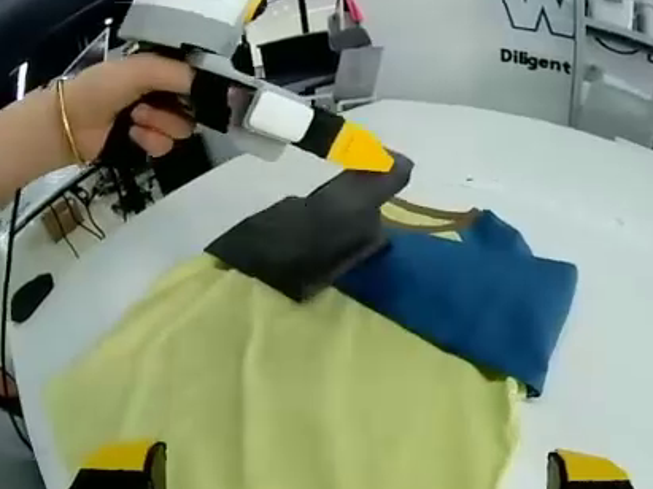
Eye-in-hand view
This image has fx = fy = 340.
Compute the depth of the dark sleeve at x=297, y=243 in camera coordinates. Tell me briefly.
Maybe 0.330 m.
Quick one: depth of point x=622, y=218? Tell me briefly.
That's 0.330 m.
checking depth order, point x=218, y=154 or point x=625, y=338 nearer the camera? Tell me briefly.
Point x=625, y=338 is in front.
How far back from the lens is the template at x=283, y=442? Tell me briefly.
The template at x=283, y=442 sits about 0.173 m away.
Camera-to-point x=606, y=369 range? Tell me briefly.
About 0.168 m from the camera.
